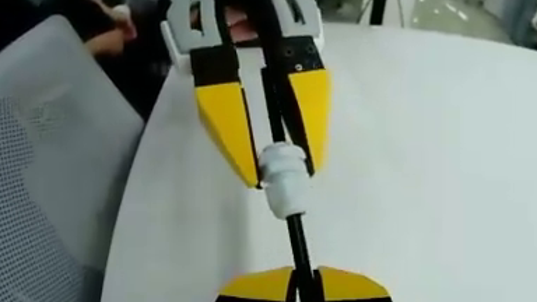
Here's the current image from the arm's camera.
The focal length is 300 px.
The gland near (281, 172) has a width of 2 cm.
